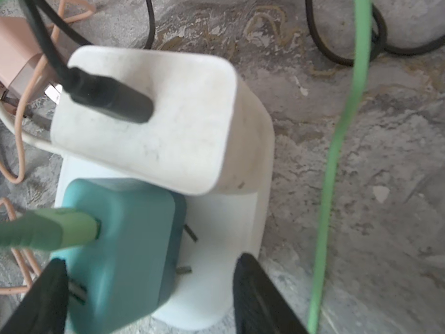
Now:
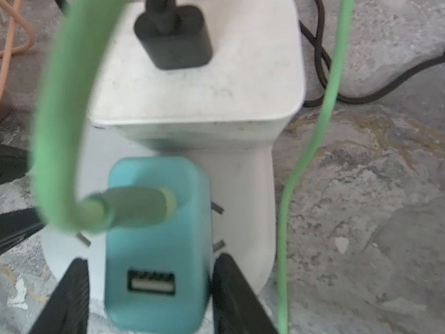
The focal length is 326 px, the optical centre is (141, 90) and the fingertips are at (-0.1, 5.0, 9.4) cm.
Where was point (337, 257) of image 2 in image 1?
[374, 206]
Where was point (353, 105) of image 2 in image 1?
[403, 56]
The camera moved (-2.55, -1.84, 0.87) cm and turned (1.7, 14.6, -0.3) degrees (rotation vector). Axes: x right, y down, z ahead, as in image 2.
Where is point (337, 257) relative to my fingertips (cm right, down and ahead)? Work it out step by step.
Match in image 1: (374, 206)
Lens distortion: small
With the camera's turn undone = (374, 206) rotated by (-1.7, -14.6, 0.3) degrees = (267, 202)
Parallax in x = 267 - 337 = -70 px
Pixels from centre = 267 - 141 = 126 px
Depth = (focal length * move right - pixels from centre * move ahead) / parallax = (326 * (-2.55) - 126 * 0.87) / (-70) = (-831.3 - 109.62) / (-70) = -940.92 / (-70) = 13.4 cm
Right of the camera ~ 8.1 cm
Down from the camera ~ 6.5 cm
Offset = (right, down, depth) - fingertips = (8.1, 6.5, 13.4) - (-0.1, 5.0, 9.4) = (8.2, 1.5, 4.0) cm
Between the fingers? no
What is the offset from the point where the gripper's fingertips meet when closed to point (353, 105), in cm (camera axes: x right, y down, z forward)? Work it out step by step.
Match in image 1: (403, 56)
Lens distortion: small
With the camera's turn undone = (403, 56) rotated by (-1.7, -14.6, 0.3) degrees = (287, 71)
Parallax in x = 287 - 353 = -66 px
Pixels from centre = 287 - 141 = 146 px
Depth = (focal length * move right - pixels from centre * move ahead) / parallax = (326 * (-2.55) - 146 * 0.87) / (-66) = (-831.3 - 127.02) / (-66) = -958.32 / (-66) = 14.5 cm
Right of the camera = (x - centre x) * depth / focal length = (353 - 141) * 14.5 / 326 = 9.4 cm
Down from the camera = (y - centre y) * depth / focal length = (105 - 90) * 14.5 / 326 = 0.7 cm
Offset = (right, down, depth) - fingertips = (9.4, 0.7, 14.5) - (-0.1, 5.0, 9.4) = (9.5, -4.3, 5.1) cm
Between the fingers? no
